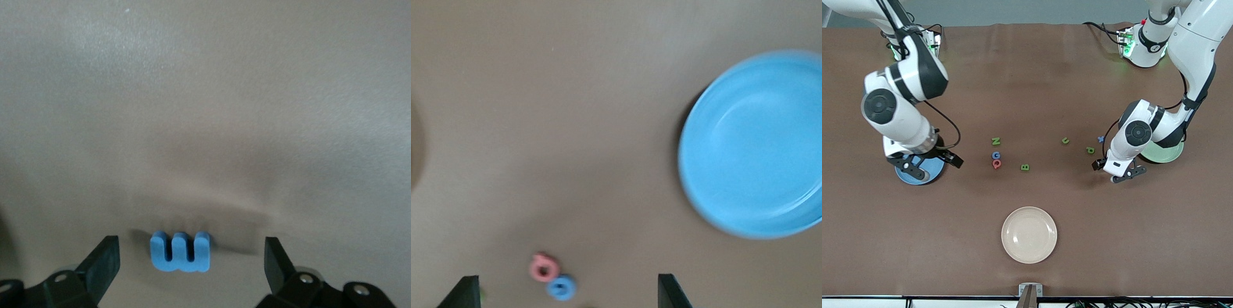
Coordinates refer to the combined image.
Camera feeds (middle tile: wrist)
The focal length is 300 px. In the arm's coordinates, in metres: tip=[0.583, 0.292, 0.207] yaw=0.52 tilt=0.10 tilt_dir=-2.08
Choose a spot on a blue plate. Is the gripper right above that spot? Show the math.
Blue plate: at (763, 145)
Spot straight below the gripper: (593, 189)
Gap right in the image ≈ 0.197 m
Gap up in the image ≈ 0.053 m
Image right, in the arm's axes = (cos(yaw), sin(yaw)) = (cos(0.52), sin(0.52)) = (0.868, 0.497)
Image up, in the arm's axes = (-sin(yaw), cos(yaw)) = (-0.497, 0.868)
Move = gap right × image right + gap up × image up = 0.197 × (0.868, 0.497) + 0.053 × (-0.497, 0.868) = (0.145, 0.144) m
Goal = tip + move = (0.583, 0.292) + (0.145, 0.144) = (0.728, 0.436) m
Length of the move = √(0.145² + 0.144²) = 0.204 m
Lined up (within 0.02 m)? 0.204 ≥ 0.02, so no
